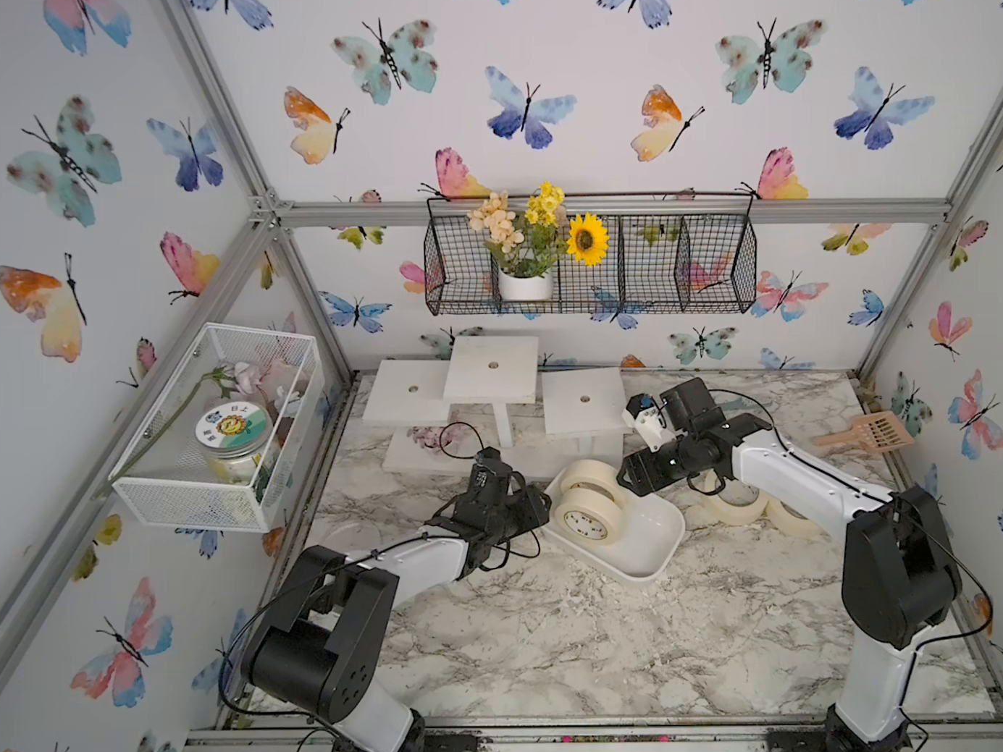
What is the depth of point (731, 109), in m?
0.848
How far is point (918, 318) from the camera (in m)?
1.090
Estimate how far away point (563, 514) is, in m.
0.931
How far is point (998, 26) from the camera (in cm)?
75.4
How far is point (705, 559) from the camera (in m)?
0.954
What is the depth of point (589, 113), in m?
0.860
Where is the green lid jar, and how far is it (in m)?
(232, 436), 0.655 m
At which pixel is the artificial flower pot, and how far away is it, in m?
(526, 259), 0.947 m
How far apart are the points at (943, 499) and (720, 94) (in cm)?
81.9
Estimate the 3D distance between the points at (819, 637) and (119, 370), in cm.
106.9
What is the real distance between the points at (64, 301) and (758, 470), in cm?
81.6
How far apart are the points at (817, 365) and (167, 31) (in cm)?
128.5
